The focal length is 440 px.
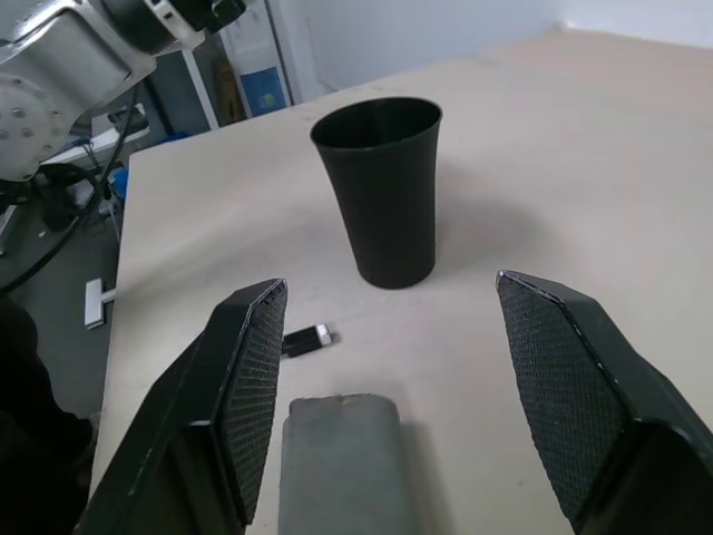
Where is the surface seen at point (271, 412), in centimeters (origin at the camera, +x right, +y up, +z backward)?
(-1.5, -2.8, -8.4)

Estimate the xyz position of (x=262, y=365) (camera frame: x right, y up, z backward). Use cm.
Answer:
(-1.6, -1.8, -7.9)

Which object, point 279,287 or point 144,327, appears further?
point 144,327

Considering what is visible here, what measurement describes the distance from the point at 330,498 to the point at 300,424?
0.132 feet

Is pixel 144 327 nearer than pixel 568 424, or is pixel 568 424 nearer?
pixel 568 424

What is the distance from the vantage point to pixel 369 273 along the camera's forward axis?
32.0cm

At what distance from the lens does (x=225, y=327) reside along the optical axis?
7.3 centimetres

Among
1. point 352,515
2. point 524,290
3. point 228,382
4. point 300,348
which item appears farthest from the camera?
point 300,348

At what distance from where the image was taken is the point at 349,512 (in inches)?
7.13

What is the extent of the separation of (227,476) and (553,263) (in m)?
0.28

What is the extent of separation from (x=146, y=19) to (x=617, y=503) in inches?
12.60

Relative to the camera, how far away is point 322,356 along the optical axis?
28.2cm

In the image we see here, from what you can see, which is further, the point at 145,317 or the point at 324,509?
the point at 145,317

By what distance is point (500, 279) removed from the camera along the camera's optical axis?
0.10 meters

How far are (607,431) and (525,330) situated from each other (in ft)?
0.10

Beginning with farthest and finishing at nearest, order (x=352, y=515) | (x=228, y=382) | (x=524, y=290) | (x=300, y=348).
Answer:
(x=300, y=348)
(x=352, y=515)
(x=524, y=290)
(x=228, y=382)

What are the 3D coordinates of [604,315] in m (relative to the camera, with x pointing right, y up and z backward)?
(0.042, -0.008, -0.073)

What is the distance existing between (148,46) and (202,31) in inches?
1.46

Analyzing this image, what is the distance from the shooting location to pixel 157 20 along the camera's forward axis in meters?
0.27

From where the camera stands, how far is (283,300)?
10.1 cm

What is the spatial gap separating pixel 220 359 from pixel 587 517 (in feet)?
0.20

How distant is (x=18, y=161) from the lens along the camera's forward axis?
0.28m

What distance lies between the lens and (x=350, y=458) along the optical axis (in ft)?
0.65
